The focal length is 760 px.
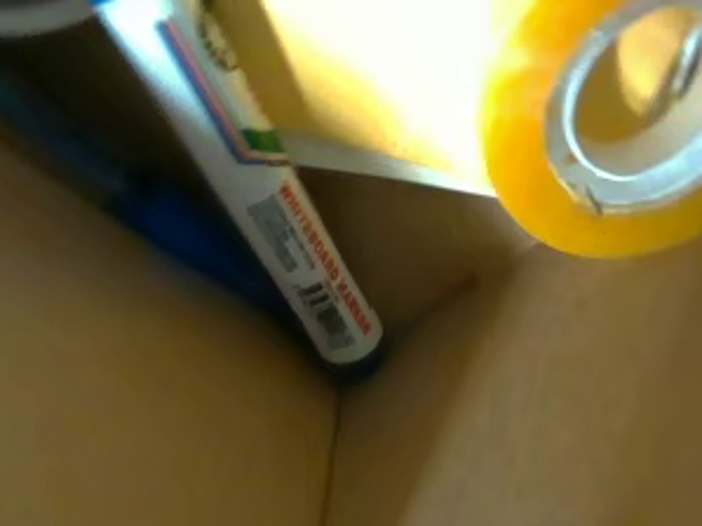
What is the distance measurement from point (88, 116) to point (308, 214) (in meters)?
0.055

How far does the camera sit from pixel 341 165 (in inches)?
6.66

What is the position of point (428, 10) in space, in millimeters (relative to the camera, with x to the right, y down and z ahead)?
(15, -48, 150)

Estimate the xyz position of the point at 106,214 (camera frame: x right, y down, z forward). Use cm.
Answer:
(-5.7, -1.1, 17.8)

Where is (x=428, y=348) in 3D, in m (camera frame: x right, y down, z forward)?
(0.020, 0.022, 0.195)

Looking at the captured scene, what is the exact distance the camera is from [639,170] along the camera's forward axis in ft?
0.512

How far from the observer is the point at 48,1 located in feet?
0.503

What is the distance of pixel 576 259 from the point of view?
0.180 meters

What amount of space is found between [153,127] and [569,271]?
0.331 feet

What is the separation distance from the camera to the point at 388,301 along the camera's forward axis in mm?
200

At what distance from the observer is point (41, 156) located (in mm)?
170

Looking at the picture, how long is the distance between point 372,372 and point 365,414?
12 millimetres

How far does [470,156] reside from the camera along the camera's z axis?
165mm

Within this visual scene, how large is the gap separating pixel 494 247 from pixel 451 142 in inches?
1.45

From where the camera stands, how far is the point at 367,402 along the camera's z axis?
19.8 centimetres

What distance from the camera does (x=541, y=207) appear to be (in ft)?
0.514
